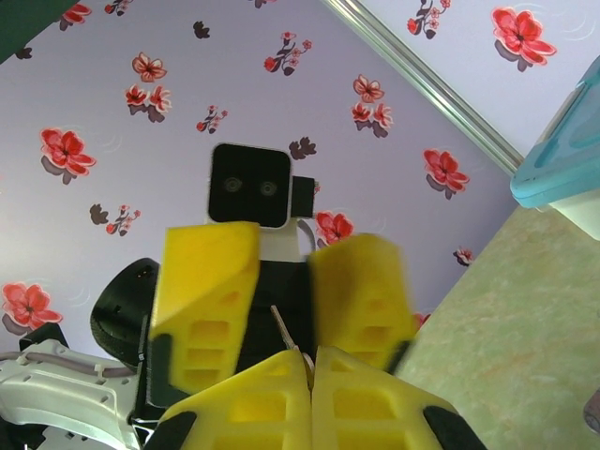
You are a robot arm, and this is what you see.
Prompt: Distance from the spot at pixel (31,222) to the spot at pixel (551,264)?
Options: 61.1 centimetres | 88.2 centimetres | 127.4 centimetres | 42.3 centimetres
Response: 88.2 centimetres

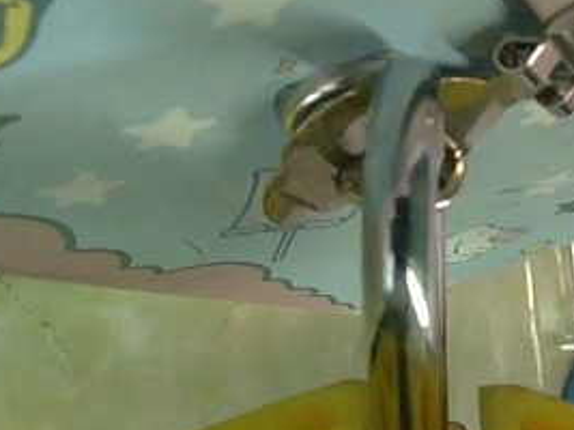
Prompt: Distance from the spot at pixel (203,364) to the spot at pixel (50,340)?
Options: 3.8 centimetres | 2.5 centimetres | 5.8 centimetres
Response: 3.8 centimetres

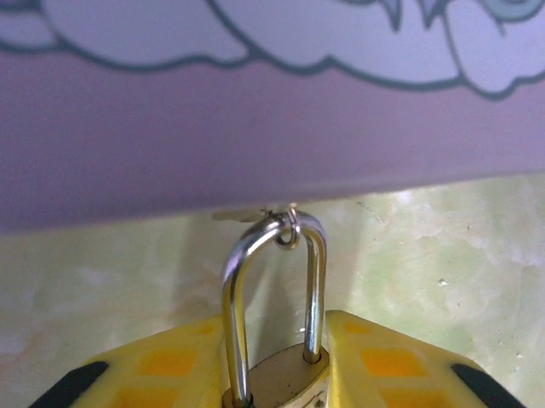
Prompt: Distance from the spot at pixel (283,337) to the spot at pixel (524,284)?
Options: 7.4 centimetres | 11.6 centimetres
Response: 11.6 centimetres

